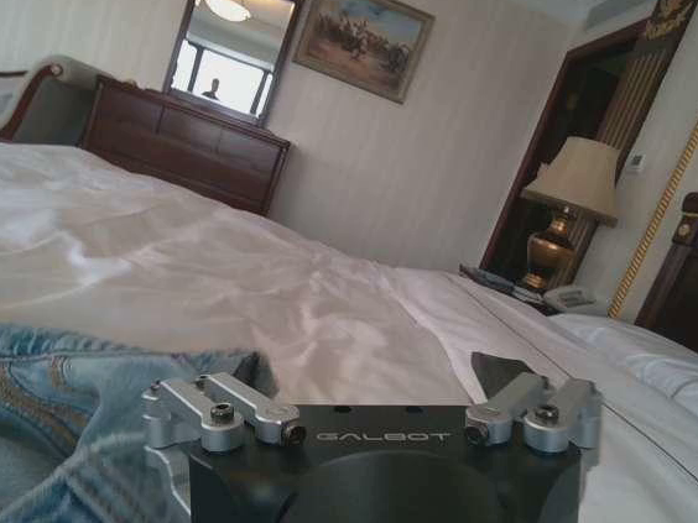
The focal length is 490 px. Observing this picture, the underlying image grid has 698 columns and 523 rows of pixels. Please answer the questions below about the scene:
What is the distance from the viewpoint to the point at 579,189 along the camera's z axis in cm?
206.6

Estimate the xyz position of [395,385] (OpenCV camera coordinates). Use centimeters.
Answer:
(5.4, 14.5, 57.3)

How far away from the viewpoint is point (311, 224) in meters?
3.452

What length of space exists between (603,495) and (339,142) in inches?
122.38

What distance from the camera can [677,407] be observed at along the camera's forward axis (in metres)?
0.690

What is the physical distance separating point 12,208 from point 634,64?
275.6 centimetres

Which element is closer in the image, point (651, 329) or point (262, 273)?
point (262, 273)

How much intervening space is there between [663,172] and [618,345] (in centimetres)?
106.7

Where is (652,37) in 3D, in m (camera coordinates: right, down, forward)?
(1.490, -1.100, 2.348)

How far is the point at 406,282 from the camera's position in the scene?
1.264m

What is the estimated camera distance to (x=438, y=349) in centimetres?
76.8

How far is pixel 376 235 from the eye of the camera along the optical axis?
3499mm

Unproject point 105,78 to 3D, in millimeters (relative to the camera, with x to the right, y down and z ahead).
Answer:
(-1393, -1051, 2717)

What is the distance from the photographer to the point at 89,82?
2670 mm

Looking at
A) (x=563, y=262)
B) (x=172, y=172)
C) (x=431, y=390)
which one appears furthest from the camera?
(x=172, y=172)

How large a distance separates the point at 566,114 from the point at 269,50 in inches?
80.43

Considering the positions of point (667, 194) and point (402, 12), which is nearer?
point (667, 194)

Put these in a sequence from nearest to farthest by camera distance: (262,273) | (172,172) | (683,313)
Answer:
1. (262,273)
2. (683,313)
3. (172,172)

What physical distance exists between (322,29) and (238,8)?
55.8cm

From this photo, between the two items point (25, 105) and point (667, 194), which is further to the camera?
point (25, 105)

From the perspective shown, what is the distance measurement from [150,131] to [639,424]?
2.834m

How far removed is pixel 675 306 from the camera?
1.696 m

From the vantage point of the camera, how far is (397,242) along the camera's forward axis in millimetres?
3520
